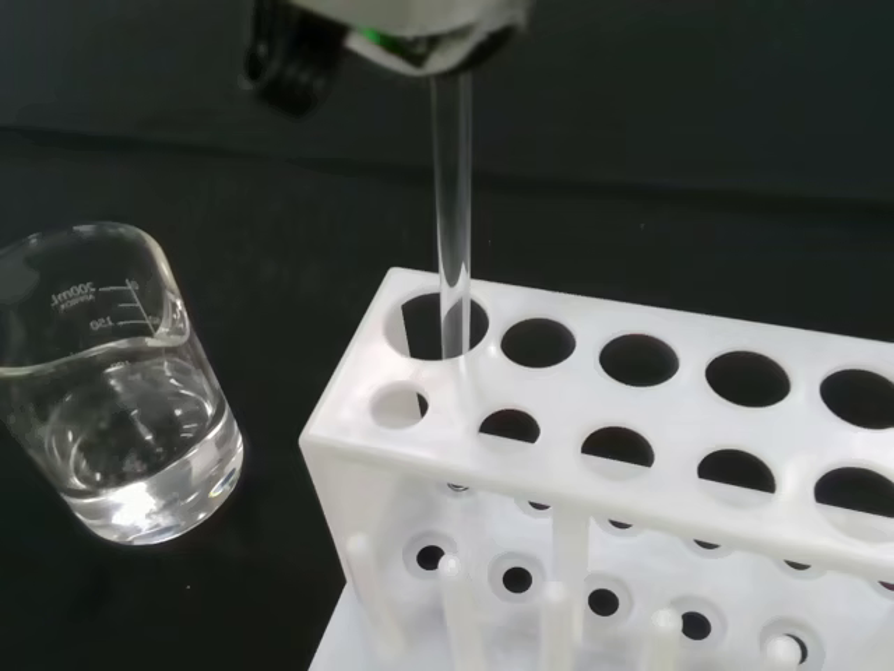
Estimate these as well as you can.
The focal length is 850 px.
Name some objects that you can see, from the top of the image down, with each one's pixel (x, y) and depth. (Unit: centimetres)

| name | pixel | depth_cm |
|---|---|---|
| glass beaker | [106, 380] | 25.7 |
| white test tube rack | [595, 484] | 20.8 |

